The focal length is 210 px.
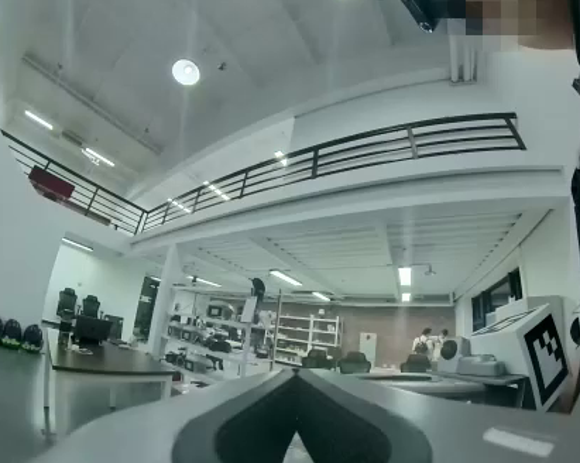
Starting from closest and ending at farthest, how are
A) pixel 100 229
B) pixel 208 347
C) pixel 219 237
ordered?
pixel 208 347
pixel 219 237
pixel 100 229

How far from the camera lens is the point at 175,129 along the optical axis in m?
4.932

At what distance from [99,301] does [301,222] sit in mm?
6566

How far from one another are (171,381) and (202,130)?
17.503 feet

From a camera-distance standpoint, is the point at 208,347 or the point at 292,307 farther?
the point at 292,307

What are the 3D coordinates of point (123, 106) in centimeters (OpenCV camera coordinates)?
(-404.0, -321.7, 419.9)

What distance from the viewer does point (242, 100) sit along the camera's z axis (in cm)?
434.1

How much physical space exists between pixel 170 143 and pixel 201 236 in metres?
3.515

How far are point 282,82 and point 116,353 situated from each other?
5080 mm

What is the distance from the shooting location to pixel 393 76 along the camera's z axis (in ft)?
10.682

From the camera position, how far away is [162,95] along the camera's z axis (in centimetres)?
410.4

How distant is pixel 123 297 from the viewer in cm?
526.2

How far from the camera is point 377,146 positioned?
291.6cm

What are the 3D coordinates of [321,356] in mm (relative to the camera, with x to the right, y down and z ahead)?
(525, 2096, 3161)

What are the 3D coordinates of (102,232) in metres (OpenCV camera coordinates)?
(-5.355, -0.162, 4.991)

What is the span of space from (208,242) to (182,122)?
328.6 centimetres

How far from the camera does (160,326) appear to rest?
3334mm

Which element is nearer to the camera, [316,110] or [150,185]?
[316,110]

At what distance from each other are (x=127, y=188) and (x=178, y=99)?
3749 millimetres

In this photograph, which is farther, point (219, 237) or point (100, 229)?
point (100, 229)

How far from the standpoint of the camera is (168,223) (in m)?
4.349

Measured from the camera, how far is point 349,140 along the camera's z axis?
325.5 cm

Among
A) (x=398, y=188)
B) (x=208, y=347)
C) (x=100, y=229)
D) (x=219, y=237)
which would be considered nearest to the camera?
(x=398, y=188)
